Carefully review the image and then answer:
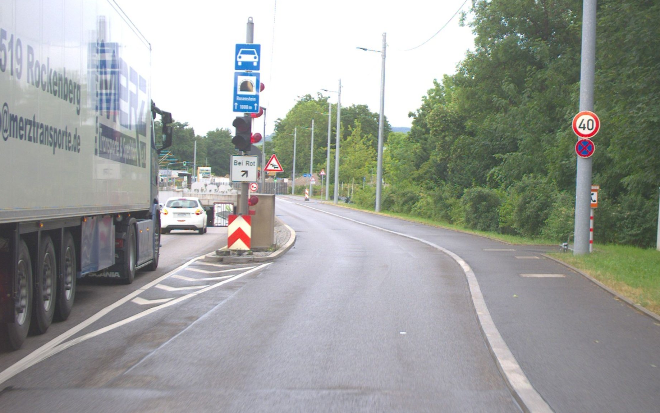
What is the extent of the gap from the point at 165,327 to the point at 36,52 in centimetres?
387

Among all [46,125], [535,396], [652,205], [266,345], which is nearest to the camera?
[535,396]

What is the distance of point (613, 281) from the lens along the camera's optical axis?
19.5m

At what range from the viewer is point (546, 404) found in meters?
8.68

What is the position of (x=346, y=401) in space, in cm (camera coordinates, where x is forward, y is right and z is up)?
(909, 12, -143)

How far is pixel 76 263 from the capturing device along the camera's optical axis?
13.6 metres

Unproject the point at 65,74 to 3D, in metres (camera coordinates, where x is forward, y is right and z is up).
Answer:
(12.25, -2.63, 1.30)

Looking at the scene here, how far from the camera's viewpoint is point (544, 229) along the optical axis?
39471mm

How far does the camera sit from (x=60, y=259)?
12559 mm

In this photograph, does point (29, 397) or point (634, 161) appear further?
point (634, 161)

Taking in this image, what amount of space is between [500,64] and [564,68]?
3874 millimetres

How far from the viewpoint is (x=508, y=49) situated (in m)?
56.1

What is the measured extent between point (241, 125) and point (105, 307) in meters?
11.9

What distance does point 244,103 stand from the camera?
2713cm

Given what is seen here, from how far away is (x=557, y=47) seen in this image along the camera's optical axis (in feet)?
162

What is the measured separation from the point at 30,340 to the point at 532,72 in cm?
4648

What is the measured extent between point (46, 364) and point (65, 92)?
9.84ft

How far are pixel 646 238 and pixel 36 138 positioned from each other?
79.6ft

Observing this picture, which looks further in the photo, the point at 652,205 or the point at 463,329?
the point at 652,205

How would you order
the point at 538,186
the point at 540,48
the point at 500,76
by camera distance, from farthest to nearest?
the point at 500,76 > the point at 540,48 > the point at 538,186

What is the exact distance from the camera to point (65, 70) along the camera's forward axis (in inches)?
480

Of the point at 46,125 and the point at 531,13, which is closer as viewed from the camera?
the point at 46,125

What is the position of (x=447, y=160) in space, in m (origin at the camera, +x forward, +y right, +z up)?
(79.52, 7.57, 2.96)
